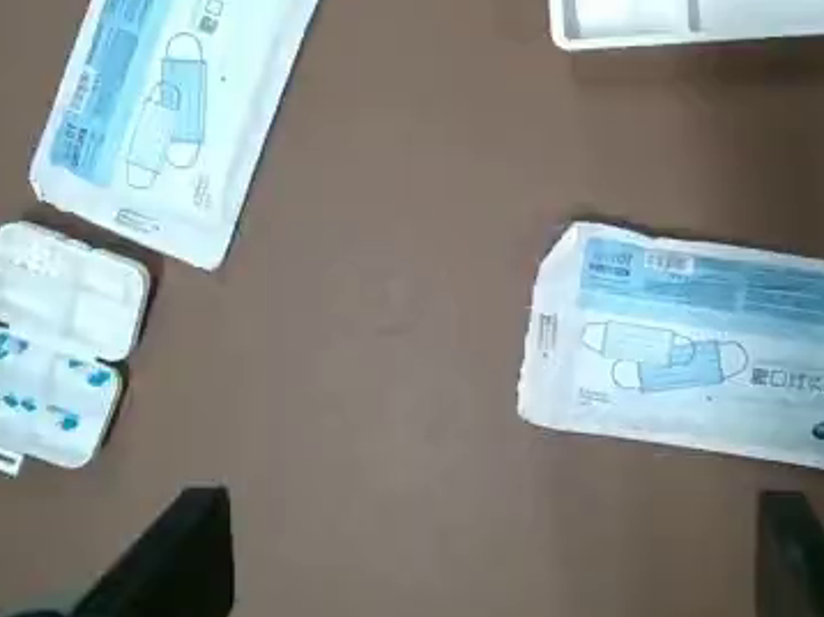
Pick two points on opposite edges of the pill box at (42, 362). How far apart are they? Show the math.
Real size ≈ 17.4 cm
Opposite edges: (10, 472), (79, 243)
Apparent size = √((79 − 10)² + (472 − 243)²) = 239 px
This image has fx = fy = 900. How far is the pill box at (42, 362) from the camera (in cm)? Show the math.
Distance = focal length × real size ÷ apparent size = 900 × 17.4 ÷ 239 = 65.5 cm
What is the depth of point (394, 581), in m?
0.64
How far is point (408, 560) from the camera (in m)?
0.64
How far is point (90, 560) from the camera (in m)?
0.65
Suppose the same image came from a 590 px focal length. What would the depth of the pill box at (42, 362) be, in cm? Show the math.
Distance = focal length × real size ÷ apparent size = 590 × 17.4 ÷ 239 = 43.0 cm
